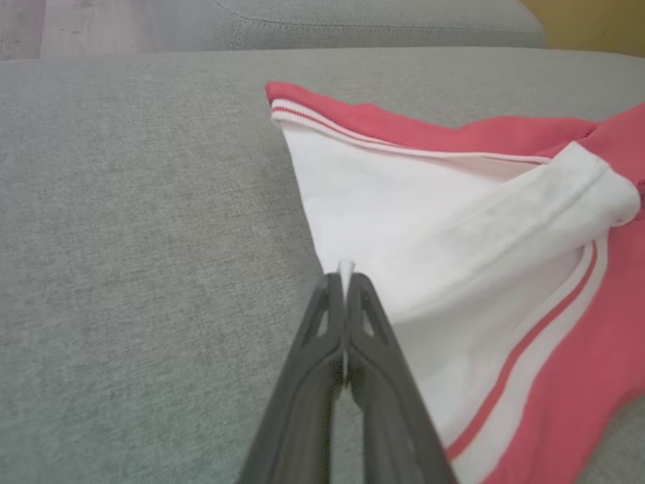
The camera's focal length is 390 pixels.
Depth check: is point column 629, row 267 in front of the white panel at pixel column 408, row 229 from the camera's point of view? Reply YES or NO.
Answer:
NO
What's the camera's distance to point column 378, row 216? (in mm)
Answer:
153
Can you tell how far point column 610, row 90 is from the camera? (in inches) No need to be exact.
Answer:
13
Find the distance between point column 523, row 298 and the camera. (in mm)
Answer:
145
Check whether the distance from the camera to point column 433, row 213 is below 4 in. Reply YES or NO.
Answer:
NO
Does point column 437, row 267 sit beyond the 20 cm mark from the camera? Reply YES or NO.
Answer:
NO
